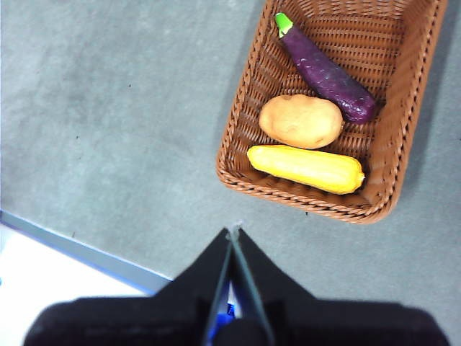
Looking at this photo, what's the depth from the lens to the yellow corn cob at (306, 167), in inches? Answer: 13.8 in
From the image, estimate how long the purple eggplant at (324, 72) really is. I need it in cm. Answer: 15.1 cm
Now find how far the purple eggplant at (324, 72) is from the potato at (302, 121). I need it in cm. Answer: 7.0 cm
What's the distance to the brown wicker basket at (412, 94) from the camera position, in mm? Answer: 323 mm
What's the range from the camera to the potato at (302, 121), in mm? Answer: 344 mm
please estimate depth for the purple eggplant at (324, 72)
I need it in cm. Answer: 36.7 cm
